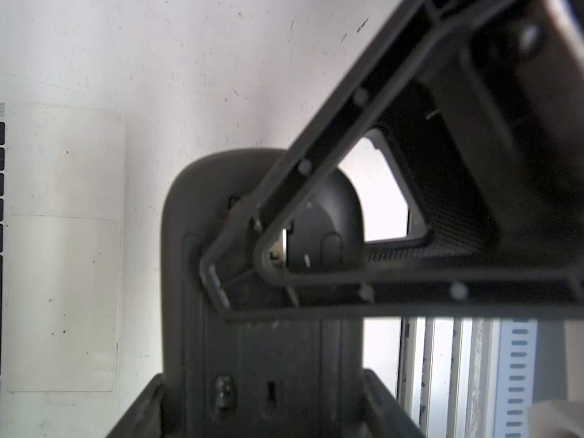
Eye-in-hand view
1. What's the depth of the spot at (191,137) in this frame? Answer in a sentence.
The spot at (191,137) sits about 0.252 metres away.
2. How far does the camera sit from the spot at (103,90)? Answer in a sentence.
It's roughly 0.237 metres from the lens.
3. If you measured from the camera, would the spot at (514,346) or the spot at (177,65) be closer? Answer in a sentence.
It looks like the spot at (177,65) is nearer.
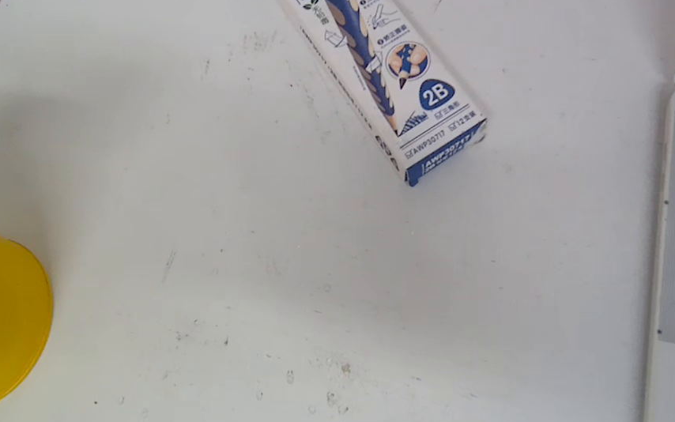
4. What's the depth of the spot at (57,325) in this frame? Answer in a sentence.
The spot at (57,325) sits about 0.280 metres away.
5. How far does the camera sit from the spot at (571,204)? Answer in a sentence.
It's roughly 0.270 metres from the lens.
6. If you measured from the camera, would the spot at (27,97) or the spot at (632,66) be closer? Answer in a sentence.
It looks like the spot at (632,66) is nearer.
